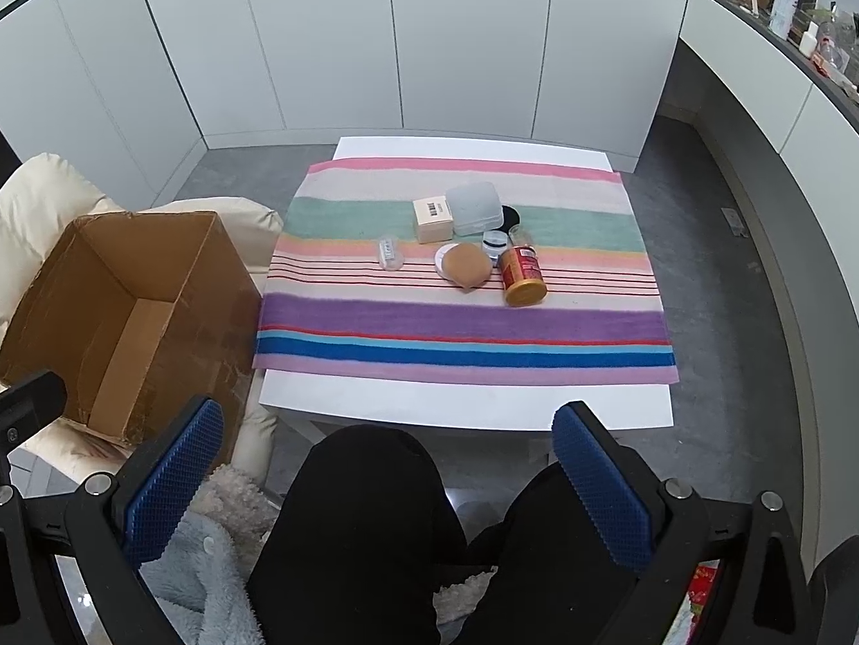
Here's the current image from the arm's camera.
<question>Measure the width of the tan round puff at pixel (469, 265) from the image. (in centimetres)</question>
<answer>approximately 6.5 cm</answer>
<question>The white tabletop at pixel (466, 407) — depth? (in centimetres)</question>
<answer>approximately 46.8 cm</answer>
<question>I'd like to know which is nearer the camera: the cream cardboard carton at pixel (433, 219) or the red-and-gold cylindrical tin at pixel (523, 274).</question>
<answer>the red-and-gold cylindrical tin</answer>
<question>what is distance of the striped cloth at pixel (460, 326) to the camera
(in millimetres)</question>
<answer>approximately 527 mm</answer>
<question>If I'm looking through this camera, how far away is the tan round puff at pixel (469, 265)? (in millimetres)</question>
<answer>approximately 536 mm</answer>
